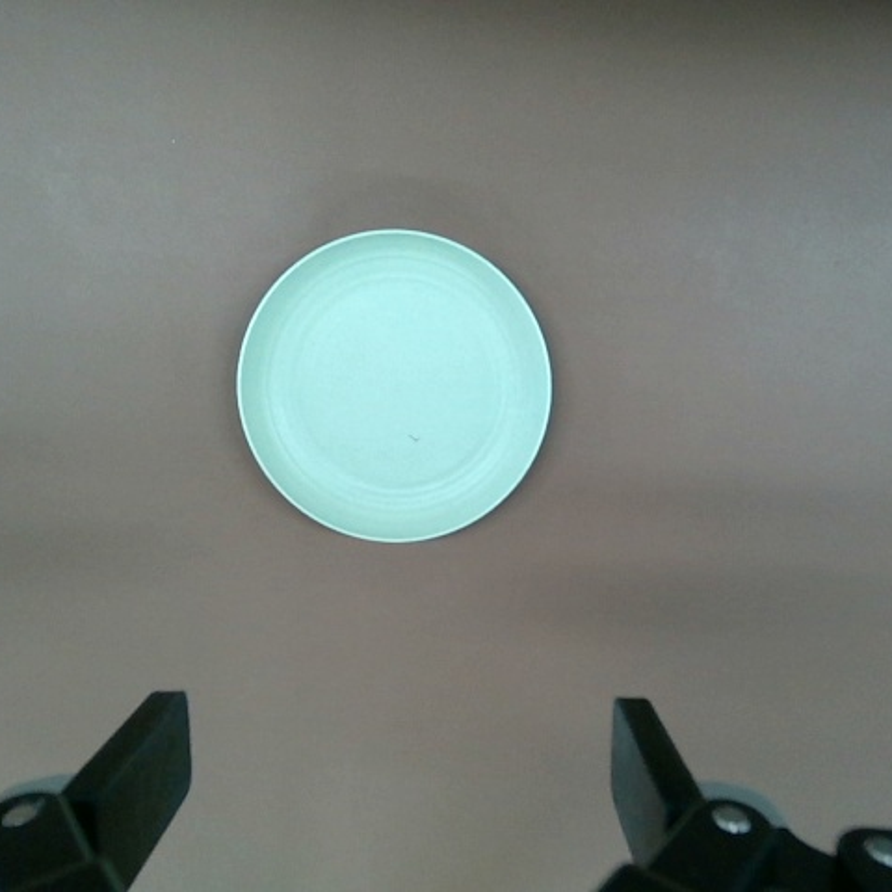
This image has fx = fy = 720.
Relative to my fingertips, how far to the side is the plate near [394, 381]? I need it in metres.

Left by 0.030 metres

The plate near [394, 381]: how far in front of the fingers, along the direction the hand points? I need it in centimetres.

Approximately 38.3 centimetres

